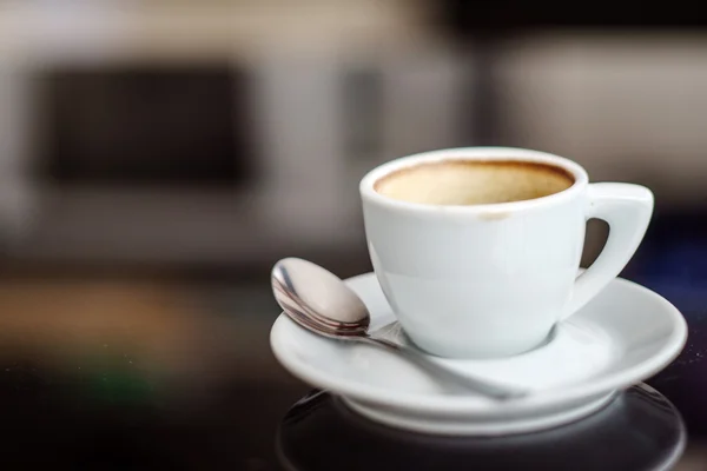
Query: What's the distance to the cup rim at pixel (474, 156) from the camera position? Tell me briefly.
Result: Depth: 46.4 cm.
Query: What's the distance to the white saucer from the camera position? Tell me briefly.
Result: Depth: 40.9 cm.
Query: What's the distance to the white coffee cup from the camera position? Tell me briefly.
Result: Depth: 40.0 cm.
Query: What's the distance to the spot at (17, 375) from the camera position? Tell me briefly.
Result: Depth: 43.8 cm.
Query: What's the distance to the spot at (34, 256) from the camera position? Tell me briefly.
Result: Depth: 56.4 cm.
